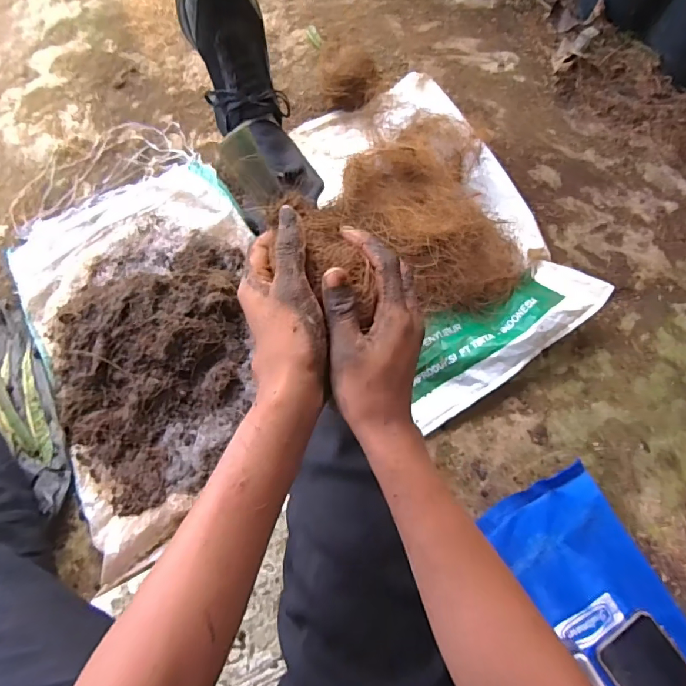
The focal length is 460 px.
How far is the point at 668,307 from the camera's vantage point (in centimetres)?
62.1

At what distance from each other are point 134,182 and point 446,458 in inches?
24.41

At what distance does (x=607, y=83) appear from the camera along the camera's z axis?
68.4cm

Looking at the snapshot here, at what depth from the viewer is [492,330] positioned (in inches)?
23.32

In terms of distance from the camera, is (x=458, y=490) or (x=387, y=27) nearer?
(x=458, y=490)

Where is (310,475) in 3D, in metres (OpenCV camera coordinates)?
(-0.029, 0.124, 0.448)

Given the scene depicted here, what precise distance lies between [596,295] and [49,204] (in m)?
0.814

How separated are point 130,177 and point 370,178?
0.426 meters

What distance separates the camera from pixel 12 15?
0.814 m

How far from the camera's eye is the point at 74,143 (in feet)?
2.470

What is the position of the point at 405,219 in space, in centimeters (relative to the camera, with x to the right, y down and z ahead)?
(7.9, -15.4, 55.5)

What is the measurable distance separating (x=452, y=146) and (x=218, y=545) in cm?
58.5

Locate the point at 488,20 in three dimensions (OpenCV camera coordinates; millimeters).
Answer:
(255, -562, 739)

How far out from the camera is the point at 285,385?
287mm

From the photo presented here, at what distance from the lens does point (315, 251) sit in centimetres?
30.0

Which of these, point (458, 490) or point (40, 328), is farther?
point (40, 328)

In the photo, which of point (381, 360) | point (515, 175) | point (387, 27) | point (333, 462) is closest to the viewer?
point (381, 360)

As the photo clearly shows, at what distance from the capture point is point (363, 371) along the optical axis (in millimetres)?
290

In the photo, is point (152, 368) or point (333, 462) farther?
point (152, 368)

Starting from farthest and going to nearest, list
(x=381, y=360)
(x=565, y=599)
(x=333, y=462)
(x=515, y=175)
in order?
(x=515, y=175)
(x=565, y=599)
(x=333, y=462)
(x=381, y=360)

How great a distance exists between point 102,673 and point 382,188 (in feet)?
1.720

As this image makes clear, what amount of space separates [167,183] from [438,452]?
1.861 feet

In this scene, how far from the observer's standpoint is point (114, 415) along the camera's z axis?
2.081ft
